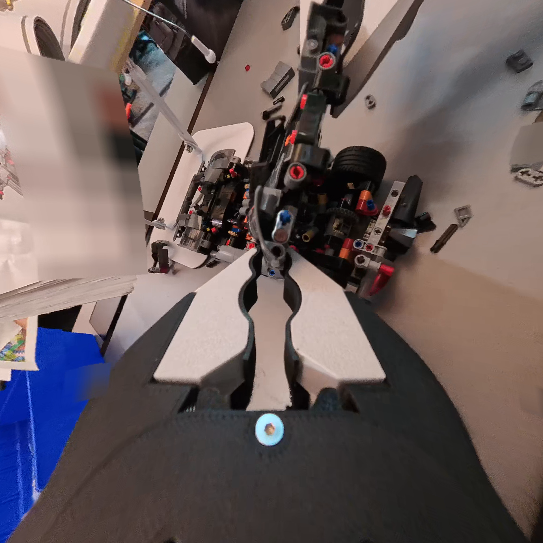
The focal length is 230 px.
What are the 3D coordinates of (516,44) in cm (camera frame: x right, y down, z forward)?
(18.8, -17.4, 17.5)

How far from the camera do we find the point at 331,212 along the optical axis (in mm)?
192

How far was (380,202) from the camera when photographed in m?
0.204

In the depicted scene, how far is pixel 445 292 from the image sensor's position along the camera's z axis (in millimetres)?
163

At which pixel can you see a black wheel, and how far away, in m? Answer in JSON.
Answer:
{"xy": [360, 167], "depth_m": 0.182}

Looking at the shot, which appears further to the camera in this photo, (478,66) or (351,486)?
(478,66)

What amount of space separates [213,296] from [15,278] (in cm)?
20.9

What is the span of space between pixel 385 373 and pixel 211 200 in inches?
10.34

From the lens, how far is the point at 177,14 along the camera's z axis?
0.361m

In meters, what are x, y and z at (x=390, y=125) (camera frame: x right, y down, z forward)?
(0.113, -0.138, 0.215)

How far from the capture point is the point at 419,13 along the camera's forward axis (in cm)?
22.5

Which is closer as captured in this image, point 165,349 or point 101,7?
point 165,349

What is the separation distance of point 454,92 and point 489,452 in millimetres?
264

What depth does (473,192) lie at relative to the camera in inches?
6.62

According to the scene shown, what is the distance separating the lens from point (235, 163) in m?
0.255

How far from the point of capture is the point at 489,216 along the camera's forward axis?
160mm

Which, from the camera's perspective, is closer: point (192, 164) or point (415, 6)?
point (415, 6)

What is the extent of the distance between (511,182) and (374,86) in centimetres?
16.2
